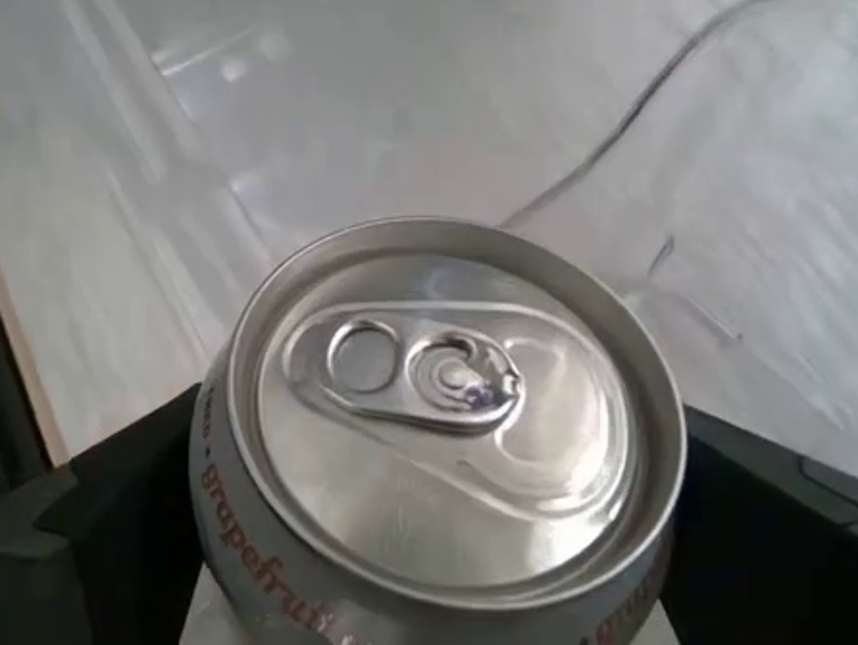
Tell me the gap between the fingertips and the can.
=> about 3.6cm
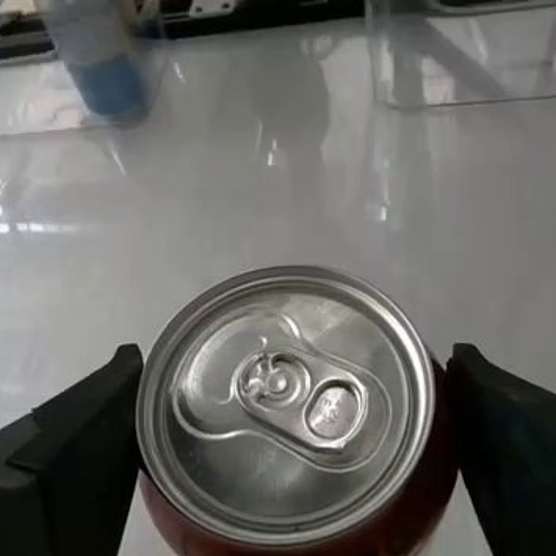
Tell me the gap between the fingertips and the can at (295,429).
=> about 2.1cm
